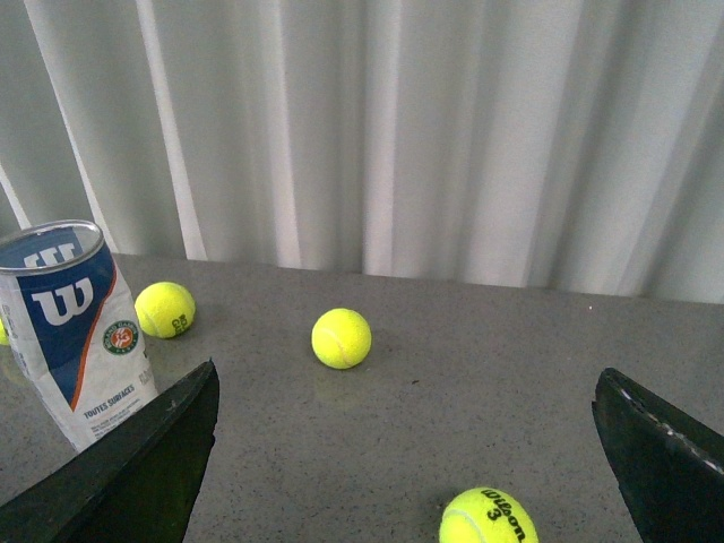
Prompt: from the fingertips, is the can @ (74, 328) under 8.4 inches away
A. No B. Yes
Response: A.

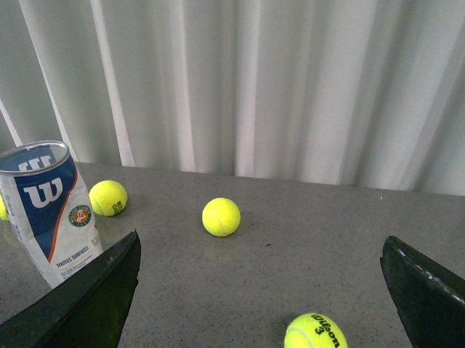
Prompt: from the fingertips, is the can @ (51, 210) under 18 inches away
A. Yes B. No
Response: A.

